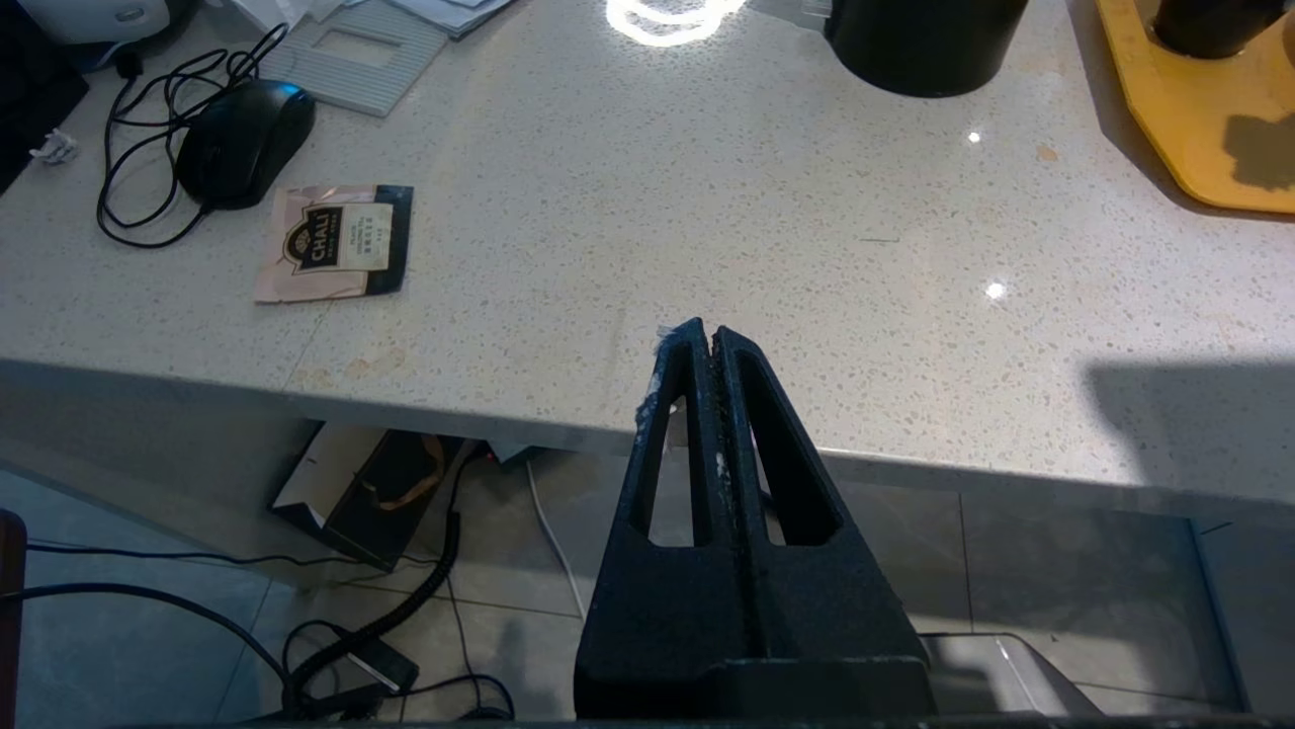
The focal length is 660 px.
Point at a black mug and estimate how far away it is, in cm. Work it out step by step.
Pixel: (924, 47)
Edges: (833, 48), (1007, 48)
Size in the image = 1007 - 833 = 174 px
Physical size ≈ 12.2 cm
Depth = focal length × physical size / size in the image = 660 × 12.2 / 174 = 46.3 cm
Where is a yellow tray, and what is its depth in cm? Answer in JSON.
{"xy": [1211, 107], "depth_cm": 48.1}
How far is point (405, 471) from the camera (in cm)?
109.2
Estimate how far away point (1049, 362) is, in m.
0.378
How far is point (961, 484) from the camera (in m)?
0.357
